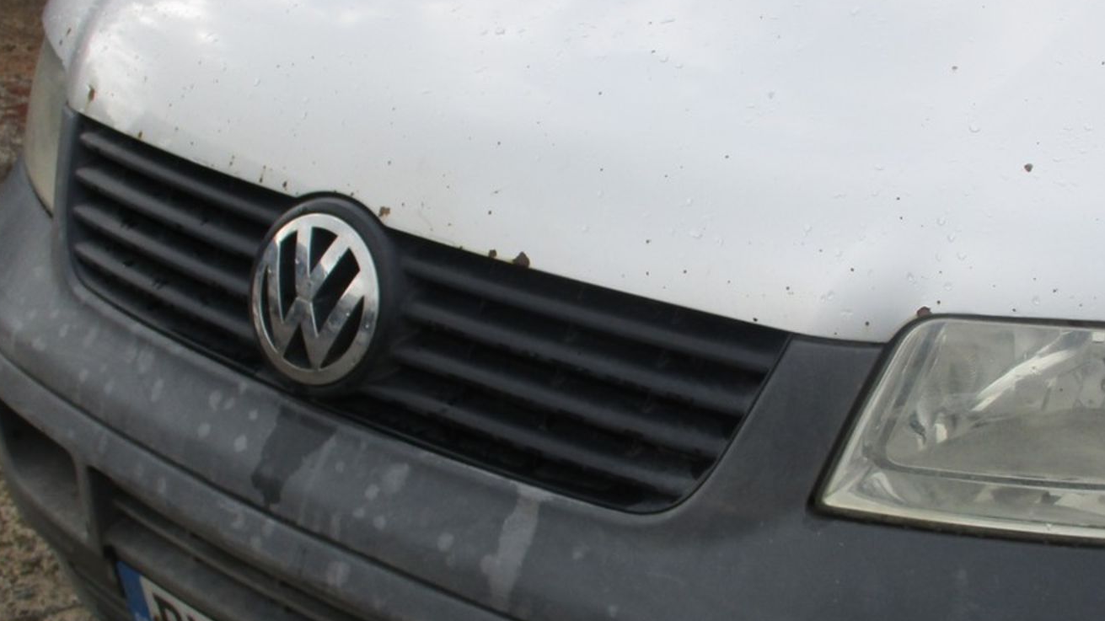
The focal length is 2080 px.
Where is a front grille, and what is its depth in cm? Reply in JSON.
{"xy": [455, 336], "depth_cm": 189.9}
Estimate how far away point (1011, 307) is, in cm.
175.0
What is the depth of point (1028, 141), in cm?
182.6
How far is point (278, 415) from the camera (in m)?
1.942
